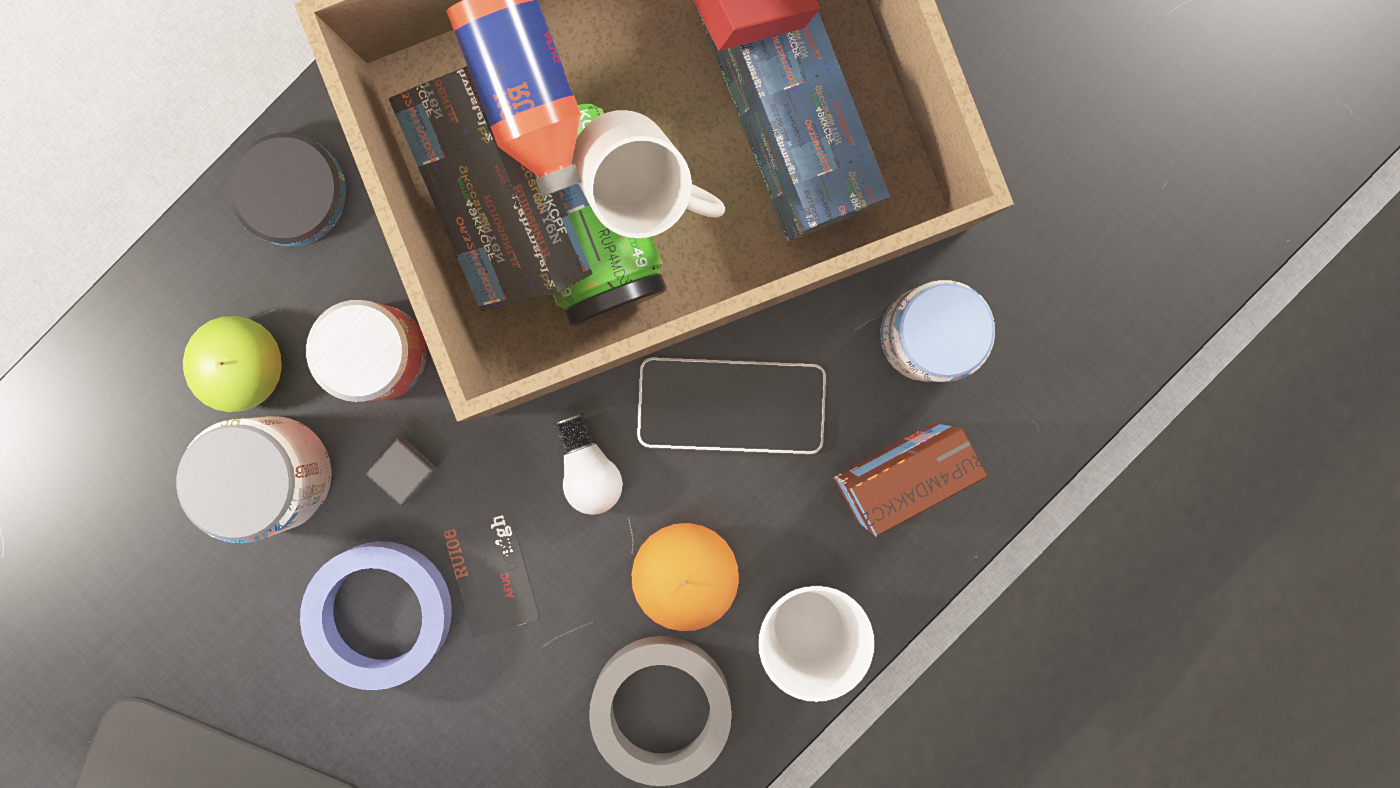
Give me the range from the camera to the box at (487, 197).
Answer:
1.5 m.
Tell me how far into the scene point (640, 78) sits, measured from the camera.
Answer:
1.6 m.
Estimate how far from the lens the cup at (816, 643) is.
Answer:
1.6 m.
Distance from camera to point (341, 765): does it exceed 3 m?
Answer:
No.
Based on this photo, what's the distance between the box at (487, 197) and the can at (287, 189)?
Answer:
0.2 m.
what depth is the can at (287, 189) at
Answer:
1.5 m.
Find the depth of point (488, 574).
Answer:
1.6 m.
